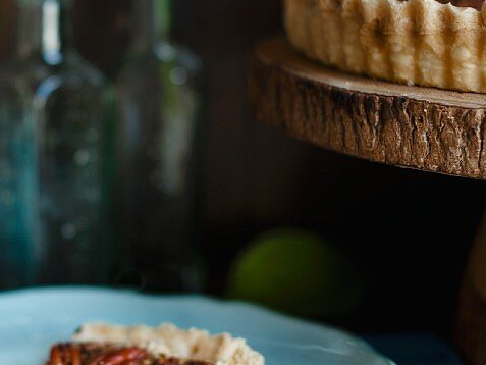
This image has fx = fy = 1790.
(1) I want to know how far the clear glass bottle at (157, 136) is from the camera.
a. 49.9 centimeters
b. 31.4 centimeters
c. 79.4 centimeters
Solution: c. 79.4 centimeters
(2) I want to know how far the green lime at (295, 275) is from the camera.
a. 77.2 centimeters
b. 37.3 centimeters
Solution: a. 77.2 centimeters
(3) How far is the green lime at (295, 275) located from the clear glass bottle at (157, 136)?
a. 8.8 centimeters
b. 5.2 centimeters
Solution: a. 8.8 centimeters
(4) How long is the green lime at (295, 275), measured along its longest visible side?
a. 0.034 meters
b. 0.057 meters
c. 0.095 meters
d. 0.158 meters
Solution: b. 0.057 meters
